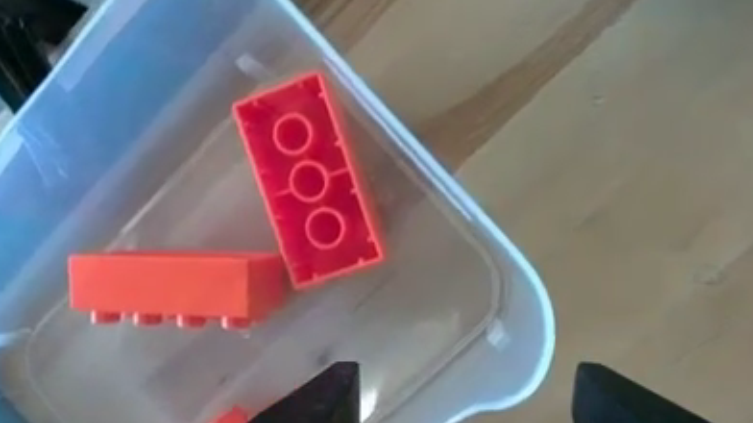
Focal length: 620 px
Is the width of the orange rectangular plastic brick at (193, 289) over 4 centimeters?
no
right or left: where does the red block at (312, 185) have to go to get to the orange rectangular plastic brick at (193, 289)?
left
If the robot picked up the red block at (312, 185), which way would it have to carry it in the image to reach the orange rectangular plastic brick at (193, 289), down or up?
down
